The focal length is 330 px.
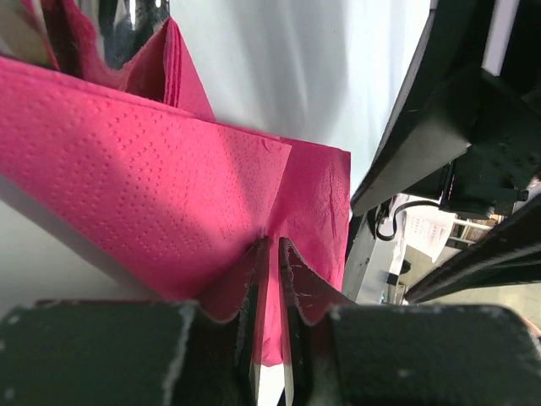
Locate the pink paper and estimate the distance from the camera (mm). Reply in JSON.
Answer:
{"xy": [144, 186], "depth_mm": 78}

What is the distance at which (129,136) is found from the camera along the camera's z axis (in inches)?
2.79

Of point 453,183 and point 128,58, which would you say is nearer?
point 128,58

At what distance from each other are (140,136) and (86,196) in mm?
17

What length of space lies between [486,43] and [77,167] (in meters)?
0.154

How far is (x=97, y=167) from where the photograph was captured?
0.223 feet

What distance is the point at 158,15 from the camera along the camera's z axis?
0.081m

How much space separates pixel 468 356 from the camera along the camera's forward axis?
0.102ft

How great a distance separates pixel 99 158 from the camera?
2.66 inches

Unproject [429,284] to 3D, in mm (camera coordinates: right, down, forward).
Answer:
(75, 38, 157)

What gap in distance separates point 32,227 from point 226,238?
0.191 ft

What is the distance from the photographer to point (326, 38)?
181mm

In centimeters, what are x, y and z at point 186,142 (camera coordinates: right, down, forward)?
(-2.3, -1.6, 8.6)

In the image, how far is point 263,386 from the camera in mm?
219

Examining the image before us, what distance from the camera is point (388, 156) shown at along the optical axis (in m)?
0.167

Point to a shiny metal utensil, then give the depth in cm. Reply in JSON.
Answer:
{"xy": [127, 30], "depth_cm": 7.5}

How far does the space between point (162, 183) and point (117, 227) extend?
0.048 feet

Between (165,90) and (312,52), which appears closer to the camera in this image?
(165,90)

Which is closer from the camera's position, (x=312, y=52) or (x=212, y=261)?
(x=212, y=261)
